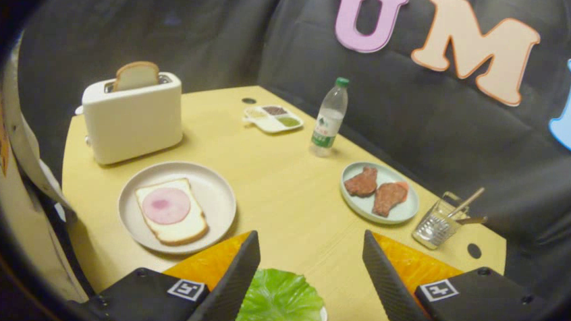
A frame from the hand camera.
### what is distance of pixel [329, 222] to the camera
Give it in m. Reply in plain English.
Looks like 0.394 m.

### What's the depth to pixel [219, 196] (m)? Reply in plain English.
0.383 m.

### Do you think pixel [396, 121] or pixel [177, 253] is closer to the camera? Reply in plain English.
pixel [177, 253]

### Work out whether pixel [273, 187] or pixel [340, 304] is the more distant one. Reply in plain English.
Pixel [273, 187], by depth.

